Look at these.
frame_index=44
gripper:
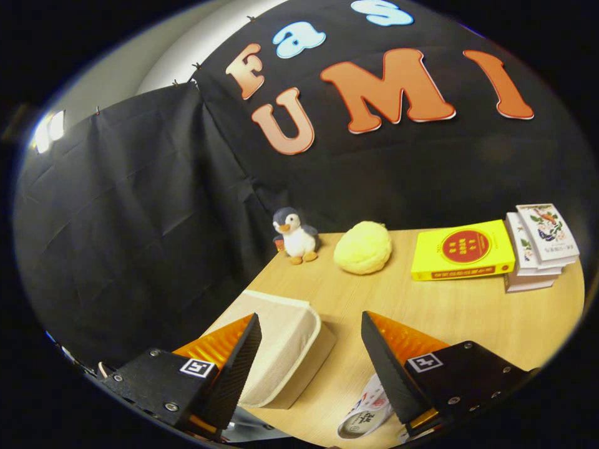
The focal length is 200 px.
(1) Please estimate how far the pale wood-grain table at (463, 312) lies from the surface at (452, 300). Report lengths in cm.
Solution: 5.1
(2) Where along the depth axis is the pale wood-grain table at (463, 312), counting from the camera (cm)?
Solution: 28.9
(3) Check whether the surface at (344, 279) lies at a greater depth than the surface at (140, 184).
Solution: nope
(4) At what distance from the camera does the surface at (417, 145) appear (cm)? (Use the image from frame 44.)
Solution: 53.7
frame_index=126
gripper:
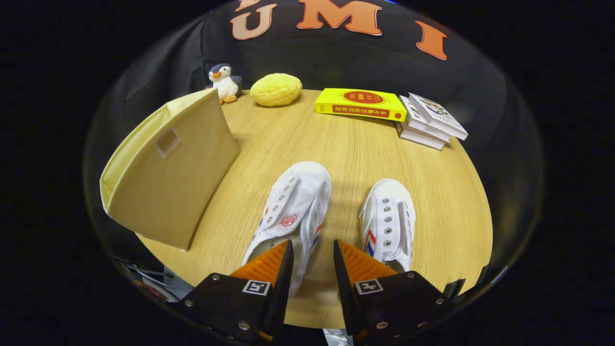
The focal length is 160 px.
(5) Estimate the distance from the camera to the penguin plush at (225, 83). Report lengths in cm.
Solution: 43.9
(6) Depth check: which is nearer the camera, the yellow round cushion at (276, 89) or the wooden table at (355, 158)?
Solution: wooden table
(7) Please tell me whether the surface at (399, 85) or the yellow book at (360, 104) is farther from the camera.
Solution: surface at (399, 85)
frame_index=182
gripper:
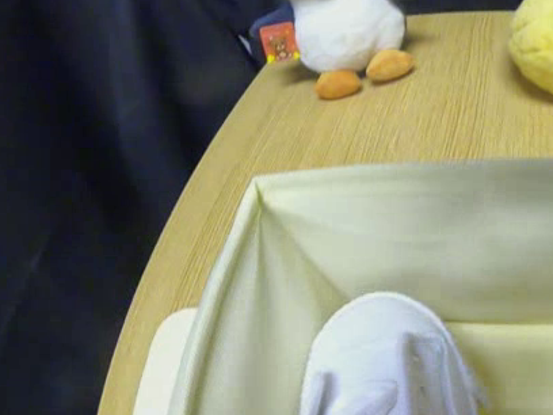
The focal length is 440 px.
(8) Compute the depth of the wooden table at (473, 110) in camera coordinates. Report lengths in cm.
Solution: 38.7
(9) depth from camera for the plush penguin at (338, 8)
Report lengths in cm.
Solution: 41.4
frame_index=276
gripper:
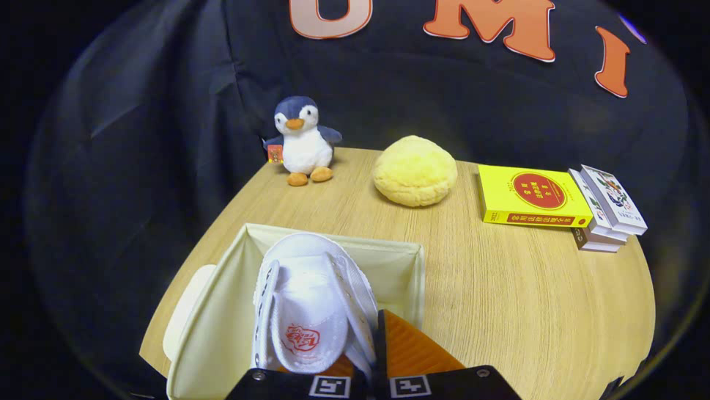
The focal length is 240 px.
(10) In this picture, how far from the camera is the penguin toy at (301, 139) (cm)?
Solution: 52.5
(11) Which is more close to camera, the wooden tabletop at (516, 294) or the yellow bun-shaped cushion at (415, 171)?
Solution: wooden tabletop
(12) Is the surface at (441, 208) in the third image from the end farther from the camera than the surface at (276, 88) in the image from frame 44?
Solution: nope
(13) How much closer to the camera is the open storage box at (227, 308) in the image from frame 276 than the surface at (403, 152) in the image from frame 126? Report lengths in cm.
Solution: 12.0
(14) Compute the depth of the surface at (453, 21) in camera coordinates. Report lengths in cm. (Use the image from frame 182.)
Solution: 49.7
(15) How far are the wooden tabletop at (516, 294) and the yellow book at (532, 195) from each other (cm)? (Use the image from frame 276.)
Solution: 25.2
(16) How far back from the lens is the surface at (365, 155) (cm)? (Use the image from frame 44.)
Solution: 67.9
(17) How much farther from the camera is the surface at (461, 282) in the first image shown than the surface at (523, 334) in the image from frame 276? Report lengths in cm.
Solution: 11.5
